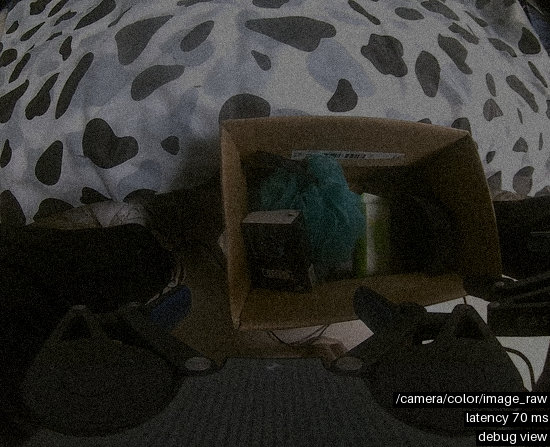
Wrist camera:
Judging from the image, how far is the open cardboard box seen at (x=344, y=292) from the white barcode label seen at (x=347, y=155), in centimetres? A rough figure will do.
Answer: 14 cm
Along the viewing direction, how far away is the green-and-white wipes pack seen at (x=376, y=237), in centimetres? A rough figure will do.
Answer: 29 cm
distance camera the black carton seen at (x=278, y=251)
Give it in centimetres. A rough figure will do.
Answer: 21 cm
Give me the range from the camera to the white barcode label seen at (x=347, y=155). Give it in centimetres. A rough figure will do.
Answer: 25 cm
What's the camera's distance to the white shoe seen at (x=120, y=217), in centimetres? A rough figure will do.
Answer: 43 cm
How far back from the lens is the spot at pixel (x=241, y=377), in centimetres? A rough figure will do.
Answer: 6 cm
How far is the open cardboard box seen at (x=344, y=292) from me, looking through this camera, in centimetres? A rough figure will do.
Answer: 22 cm
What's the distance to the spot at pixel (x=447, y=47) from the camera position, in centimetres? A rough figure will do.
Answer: 24 cm
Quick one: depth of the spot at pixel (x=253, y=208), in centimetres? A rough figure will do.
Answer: 25 cm
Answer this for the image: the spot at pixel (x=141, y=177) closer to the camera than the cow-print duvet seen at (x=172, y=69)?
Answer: no
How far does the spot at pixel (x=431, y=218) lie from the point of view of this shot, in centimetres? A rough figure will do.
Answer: 23 cm
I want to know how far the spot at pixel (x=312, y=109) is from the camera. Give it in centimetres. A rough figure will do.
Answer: 23 cm
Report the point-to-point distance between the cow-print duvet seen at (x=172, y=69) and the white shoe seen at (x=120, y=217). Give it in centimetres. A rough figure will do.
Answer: 32 cm
